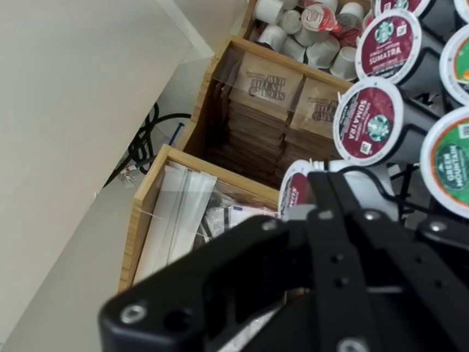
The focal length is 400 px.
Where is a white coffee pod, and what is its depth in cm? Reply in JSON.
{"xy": [269, 5], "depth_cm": 45.5}
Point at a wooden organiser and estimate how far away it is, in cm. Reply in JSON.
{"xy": [235, 186], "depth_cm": 33.7}
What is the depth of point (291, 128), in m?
0.409
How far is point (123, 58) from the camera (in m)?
0.410
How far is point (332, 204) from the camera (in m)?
0.137
